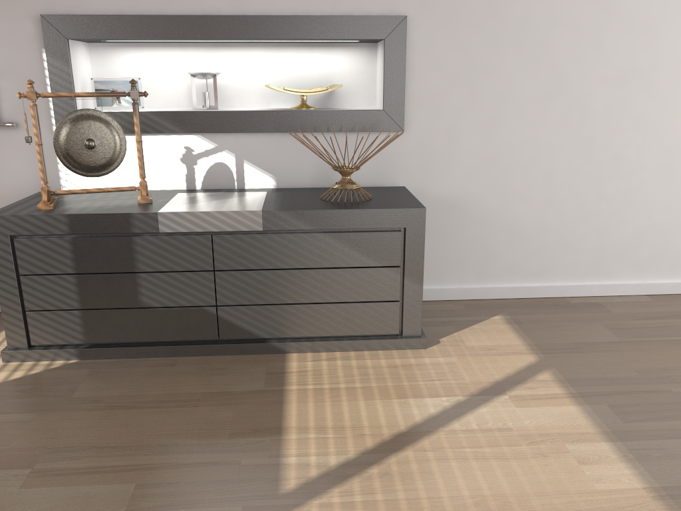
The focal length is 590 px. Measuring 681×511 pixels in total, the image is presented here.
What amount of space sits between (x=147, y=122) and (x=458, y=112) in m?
1.45

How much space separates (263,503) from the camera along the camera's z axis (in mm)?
1592

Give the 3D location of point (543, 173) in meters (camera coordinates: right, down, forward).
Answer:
(1.00, -0.41, 2.91)

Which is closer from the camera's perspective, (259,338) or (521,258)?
(259,338)

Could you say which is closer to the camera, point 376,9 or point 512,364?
point 512,364

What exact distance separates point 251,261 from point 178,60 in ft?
3.92

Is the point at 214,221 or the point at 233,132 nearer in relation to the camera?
the point at 214,221

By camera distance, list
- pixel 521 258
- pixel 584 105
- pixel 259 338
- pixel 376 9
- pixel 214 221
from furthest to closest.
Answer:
pixel 521 258 → pixel 584 105 → pixel 376 9 → pixel 259 338 → pixel 214 221

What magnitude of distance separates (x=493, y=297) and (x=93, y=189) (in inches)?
78.2

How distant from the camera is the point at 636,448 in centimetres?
183

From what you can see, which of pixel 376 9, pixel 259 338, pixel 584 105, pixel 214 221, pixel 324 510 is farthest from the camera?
pixel 584 105

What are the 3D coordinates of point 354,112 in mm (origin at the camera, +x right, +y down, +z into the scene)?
(64, -666, 2752)

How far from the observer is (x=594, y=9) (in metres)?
2.71

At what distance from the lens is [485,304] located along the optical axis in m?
3.00

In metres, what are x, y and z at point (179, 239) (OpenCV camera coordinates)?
(-0.63, -0.06, 2.31)

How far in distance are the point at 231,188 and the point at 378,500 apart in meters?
1.70

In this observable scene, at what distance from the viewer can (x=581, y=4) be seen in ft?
8.86

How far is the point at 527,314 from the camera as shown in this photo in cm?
287

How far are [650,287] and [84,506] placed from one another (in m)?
2.82

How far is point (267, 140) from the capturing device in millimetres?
2781

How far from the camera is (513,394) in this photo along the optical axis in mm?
2141

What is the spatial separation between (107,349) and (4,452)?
0.64 meters

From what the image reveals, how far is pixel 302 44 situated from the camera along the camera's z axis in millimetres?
2904
